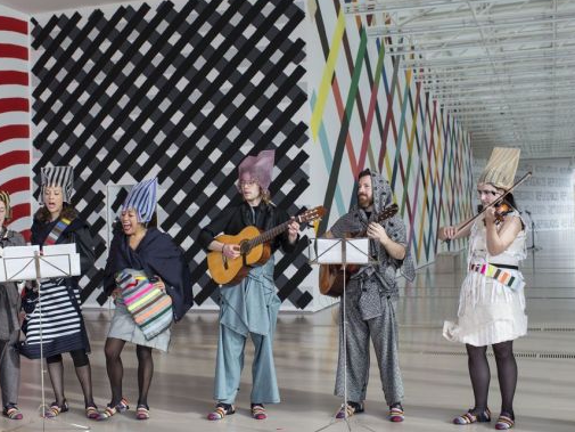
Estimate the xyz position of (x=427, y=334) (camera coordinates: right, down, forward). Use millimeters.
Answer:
(1137, 964, 6637)

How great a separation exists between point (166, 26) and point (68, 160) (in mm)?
1861

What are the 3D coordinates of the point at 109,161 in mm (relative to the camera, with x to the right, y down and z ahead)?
(-1950, -600, 8712)

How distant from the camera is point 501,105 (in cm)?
1958

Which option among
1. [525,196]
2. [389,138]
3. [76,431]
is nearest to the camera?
[76,431]

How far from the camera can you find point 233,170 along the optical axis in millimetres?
8273

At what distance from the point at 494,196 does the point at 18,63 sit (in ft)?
22.1

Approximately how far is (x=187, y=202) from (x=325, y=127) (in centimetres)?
166

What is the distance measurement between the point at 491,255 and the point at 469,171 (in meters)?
23.9

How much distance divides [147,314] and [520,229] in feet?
5.95

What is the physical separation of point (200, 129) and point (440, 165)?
10525 mm

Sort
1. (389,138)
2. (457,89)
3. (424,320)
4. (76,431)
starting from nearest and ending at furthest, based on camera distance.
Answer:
(76,431), (424,320), (389,138), (457,89)

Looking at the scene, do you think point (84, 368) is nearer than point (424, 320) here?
Yes

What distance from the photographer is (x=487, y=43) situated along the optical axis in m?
12.5

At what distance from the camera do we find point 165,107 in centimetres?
853

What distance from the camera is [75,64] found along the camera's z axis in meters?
8.87

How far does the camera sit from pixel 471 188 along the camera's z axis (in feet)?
90.9

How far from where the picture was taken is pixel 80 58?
29.0ft

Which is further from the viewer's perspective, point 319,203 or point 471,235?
point 319,203

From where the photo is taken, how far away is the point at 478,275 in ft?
12.4

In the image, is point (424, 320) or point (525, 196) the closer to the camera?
point (424, 320)

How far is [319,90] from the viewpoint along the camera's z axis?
27.6ft

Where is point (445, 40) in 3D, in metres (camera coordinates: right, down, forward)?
(2.57, -2.86, 13.21)
